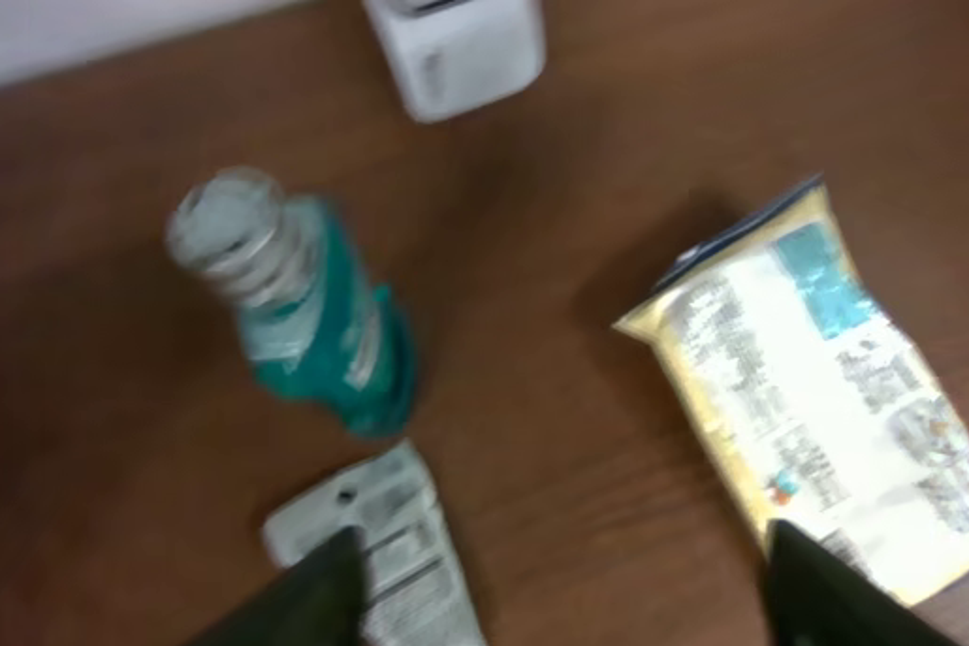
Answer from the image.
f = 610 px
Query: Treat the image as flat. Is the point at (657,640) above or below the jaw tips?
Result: below
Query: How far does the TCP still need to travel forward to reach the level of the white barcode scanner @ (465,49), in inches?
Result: 13.0 inches
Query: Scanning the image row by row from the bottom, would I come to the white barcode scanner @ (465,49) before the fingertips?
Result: no
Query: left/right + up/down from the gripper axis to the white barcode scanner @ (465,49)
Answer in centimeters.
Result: 6.2 centimeters left, then 6.8 centimeters up
